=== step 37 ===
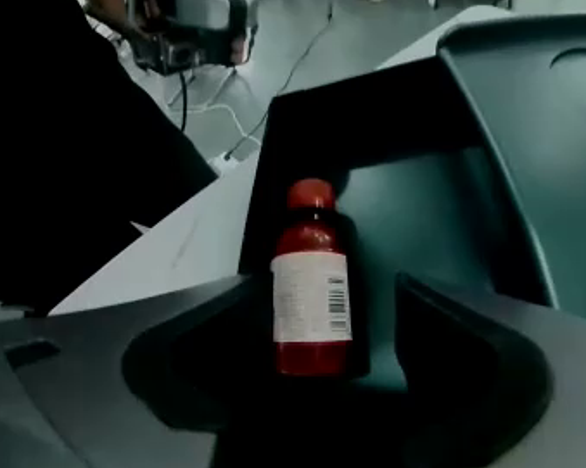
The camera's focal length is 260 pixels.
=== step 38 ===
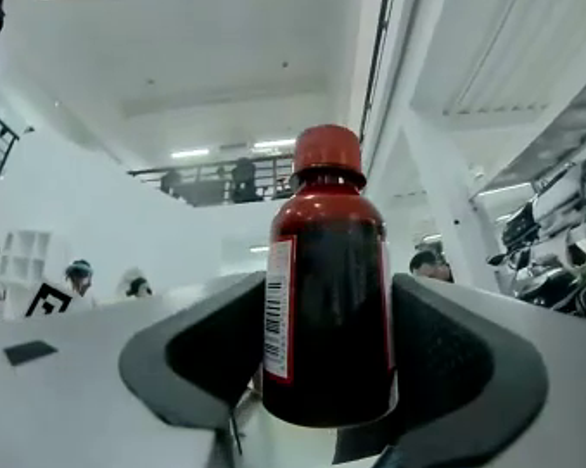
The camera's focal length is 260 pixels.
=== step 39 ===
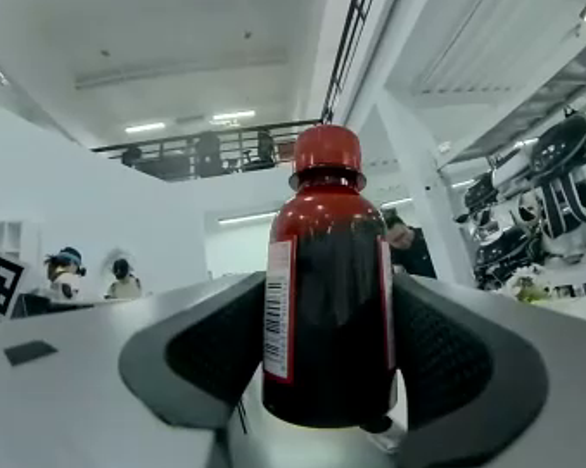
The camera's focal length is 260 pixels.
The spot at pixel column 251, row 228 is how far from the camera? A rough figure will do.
5.2 m.

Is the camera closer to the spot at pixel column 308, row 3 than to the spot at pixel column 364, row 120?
Nope.

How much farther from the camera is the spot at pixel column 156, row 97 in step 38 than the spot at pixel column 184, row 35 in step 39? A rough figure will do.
1.2 m.

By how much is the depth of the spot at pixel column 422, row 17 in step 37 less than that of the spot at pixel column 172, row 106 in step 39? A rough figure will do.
4.8 m.

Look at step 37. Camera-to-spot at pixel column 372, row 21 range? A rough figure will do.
1.4 m.

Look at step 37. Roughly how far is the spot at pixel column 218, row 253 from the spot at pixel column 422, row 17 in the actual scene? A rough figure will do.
2.0 m.

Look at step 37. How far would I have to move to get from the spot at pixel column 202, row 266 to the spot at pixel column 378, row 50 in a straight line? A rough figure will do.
1.7 m.

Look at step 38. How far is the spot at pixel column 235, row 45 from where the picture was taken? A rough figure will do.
4.1 m.

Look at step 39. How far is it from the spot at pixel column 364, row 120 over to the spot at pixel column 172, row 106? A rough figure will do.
5.8 m.

